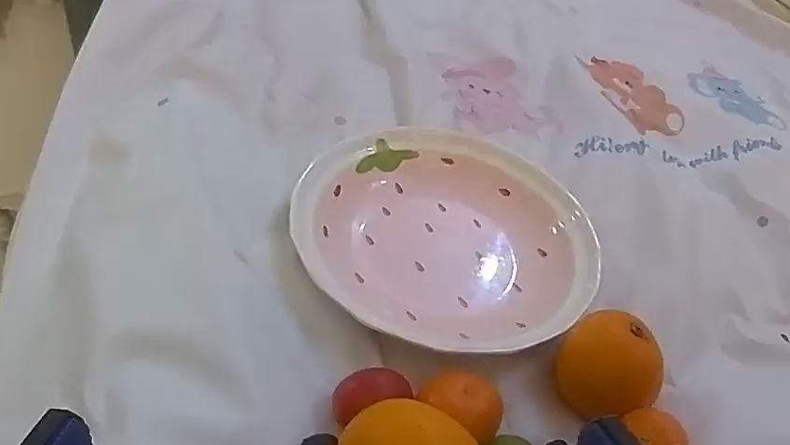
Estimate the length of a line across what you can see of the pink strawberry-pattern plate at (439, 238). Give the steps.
True size ≈ 19.9 cm
Edges: (294, 190), (596, 291)
Apparent size = √((596 − 294)² + (291 − 190)²) = 318 px
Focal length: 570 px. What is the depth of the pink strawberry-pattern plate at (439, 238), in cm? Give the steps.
Distance = focal length × true size ÷ apparent size = 570 × 19.9 ÷ 318 = 35.7 cm
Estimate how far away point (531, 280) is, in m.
0.353
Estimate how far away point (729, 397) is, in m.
0.271
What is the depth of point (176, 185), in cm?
35.5
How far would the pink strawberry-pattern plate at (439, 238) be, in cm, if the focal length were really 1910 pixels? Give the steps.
Distance = focal length × true size ÷ apparent size = 1910 × 19.9 ÷ 318 = 119.5 cm
